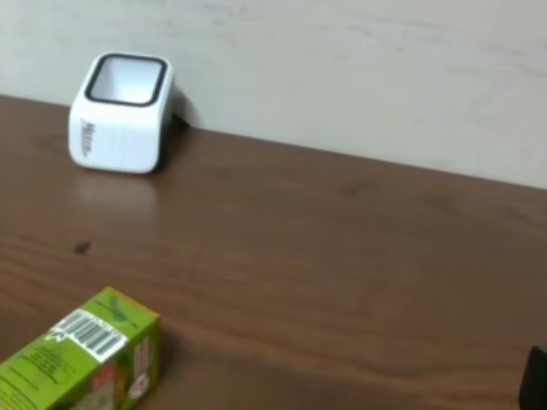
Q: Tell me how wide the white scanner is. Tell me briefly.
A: Somewhere near 8.9 centimetres.
